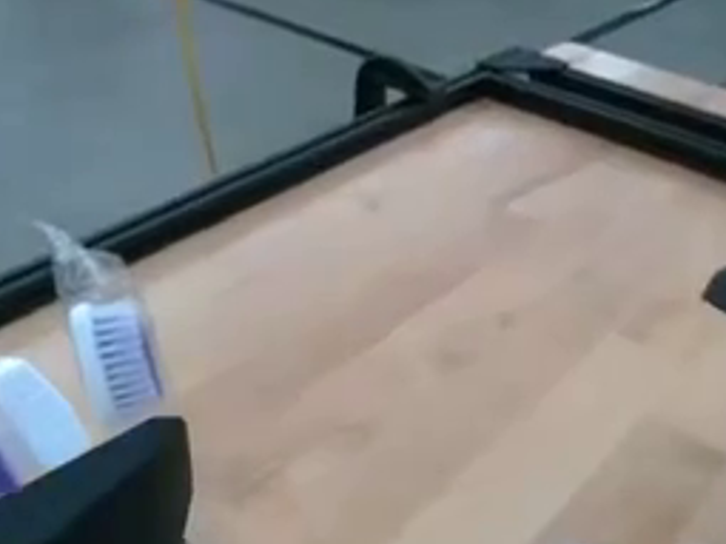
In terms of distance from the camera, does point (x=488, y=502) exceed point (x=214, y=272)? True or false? False
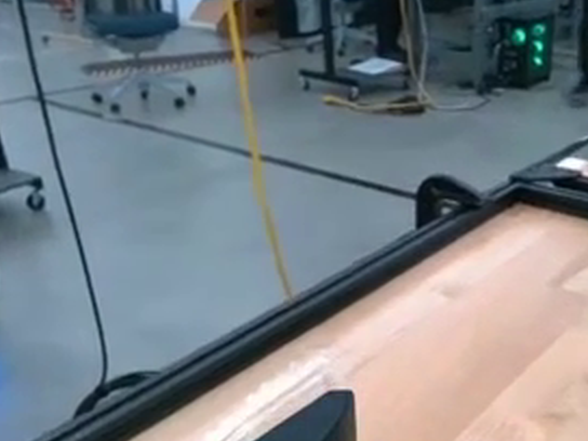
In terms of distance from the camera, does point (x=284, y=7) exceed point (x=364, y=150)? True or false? True
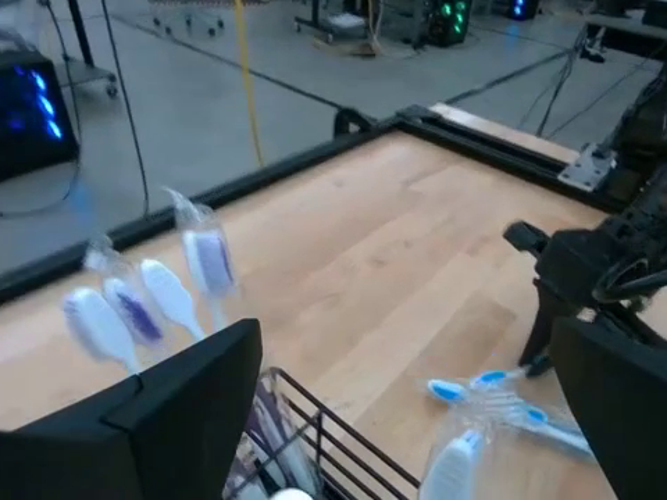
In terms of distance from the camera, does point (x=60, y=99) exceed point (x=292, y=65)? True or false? False
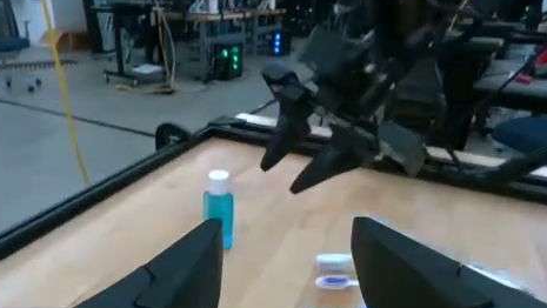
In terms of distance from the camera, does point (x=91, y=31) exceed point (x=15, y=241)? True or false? True
